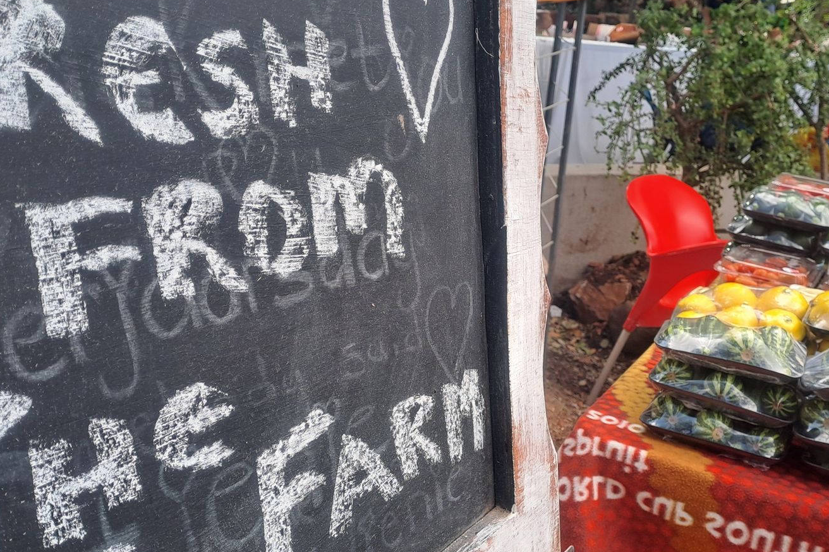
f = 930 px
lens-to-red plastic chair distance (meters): 2.3
